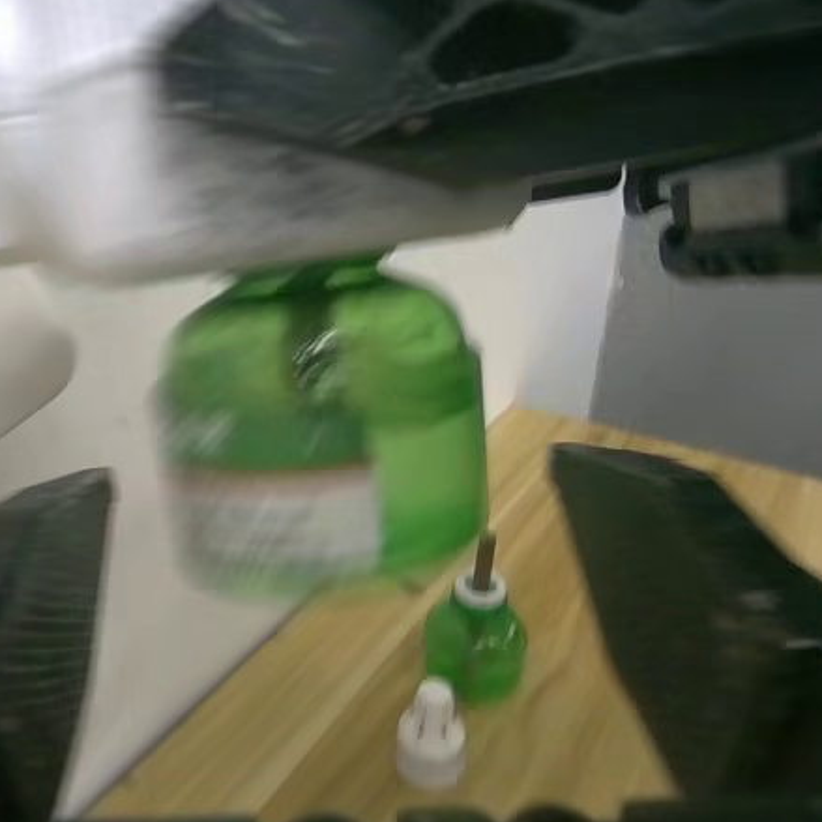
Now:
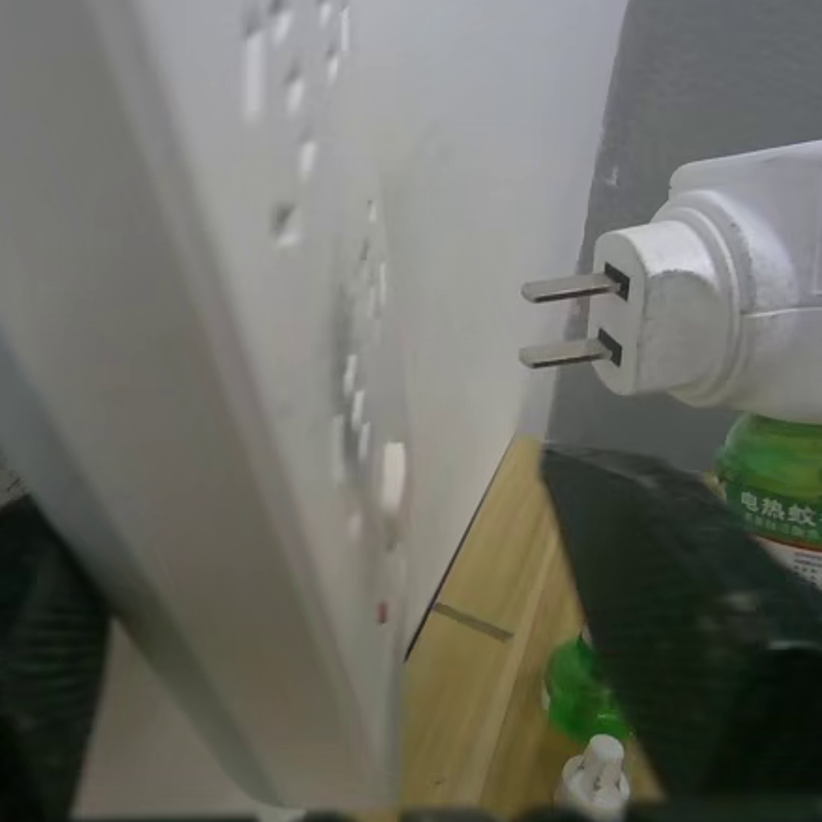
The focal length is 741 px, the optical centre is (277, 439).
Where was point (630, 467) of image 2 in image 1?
on the gripper
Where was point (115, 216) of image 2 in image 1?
out of view
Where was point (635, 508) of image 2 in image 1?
on the gripper
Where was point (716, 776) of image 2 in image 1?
on the gripper
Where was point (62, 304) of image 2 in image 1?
out of view
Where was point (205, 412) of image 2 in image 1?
out of view
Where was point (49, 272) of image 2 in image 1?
out of view
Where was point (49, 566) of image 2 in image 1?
on the gripper
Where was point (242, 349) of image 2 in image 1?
out of view
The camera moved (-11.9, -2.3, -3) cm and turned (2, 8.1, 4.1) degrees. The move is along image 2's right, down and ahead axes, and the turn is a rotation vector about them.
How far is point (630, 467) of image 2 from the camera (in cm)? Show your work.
Same point in image 1: it moves with the camera, so can't triangulate
Estimated depth ≈ 8.6 cm
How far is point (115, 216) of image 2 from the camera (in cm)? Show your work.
Same point in image 1: out of view, so can't triangulate
Estimated depth ≈ 6.1 cm
